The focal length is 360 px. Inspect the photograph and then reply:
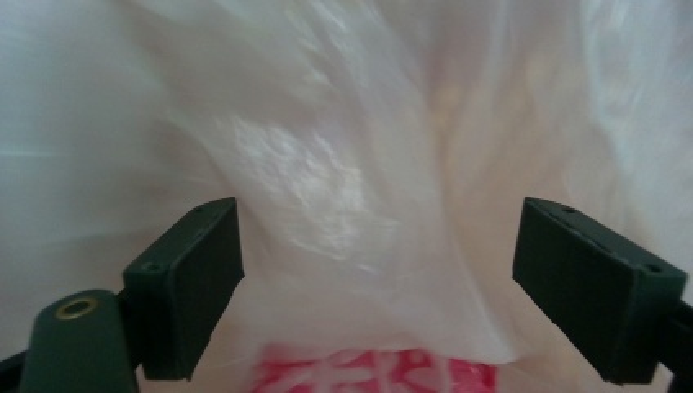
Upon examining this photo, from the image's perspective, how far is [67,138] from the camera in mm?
181

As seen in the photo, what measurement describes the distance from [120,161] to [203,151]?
0.043m

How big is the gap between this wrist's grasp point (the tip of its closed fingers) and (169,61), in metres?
0.151

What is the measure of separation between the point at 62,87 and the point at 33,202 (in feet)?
0.196

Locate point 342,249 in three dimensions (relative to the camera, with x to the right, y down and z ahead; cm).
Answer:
(-0.2, 3.0, 20.0)

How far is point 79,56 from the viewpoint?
0.179m

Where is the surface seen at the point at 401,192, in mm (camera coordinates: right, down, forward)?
(32, -2, 204)

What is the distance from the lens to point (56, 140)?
0.179 meters

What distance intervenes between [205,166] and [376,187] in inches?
3.81

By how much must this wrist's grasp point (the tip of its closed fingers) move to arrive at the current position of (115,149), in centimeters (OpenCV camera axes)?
(-13.2, -3.1, 7.6)

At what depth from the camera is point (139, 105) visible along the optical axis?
18.9 cm

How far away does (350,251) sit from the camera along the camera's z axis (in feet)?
0.657

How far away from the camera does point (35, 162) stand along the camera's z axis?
17.7 cm

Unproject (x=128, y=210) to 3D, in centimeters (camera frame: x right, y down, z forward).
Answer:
(-11.9, 0.8, 19.4)

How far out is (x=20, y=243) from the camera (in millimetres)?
177

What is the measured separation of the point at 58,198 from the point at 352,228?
15.4 cm

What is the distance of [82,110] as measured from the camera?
182 millimetres

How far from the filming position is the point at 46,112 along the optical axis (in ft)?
0.580

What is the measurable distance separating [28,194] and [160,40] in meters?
0.102
